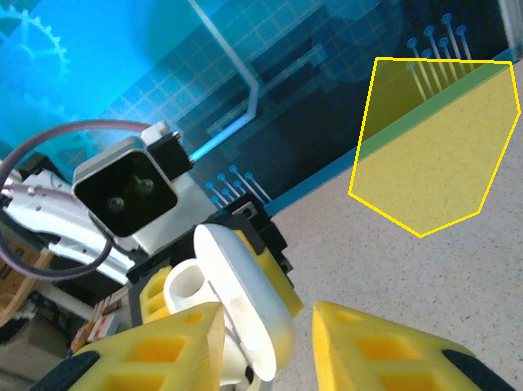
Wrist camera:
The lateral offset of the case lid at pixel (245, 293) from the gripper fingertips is 7 mm left.
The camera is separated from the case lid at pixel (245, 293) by 98 mm.
